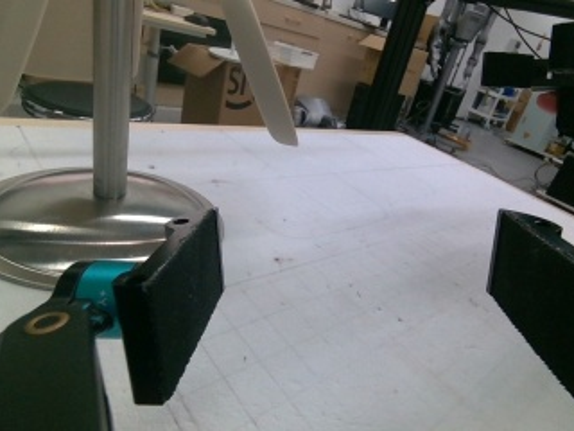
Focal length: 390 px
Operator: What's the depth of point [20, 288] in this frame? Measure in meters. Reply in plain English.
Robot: Depth: 0.20 m.
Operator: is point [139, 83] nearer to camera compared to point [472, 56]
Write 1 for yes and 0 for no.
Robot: 1
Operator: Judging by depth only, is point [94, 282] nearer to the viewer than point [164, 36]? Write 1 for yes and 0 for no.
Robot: 1
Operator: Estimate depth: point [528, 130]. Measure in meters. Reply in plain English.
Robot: Roughly 4.17 m.
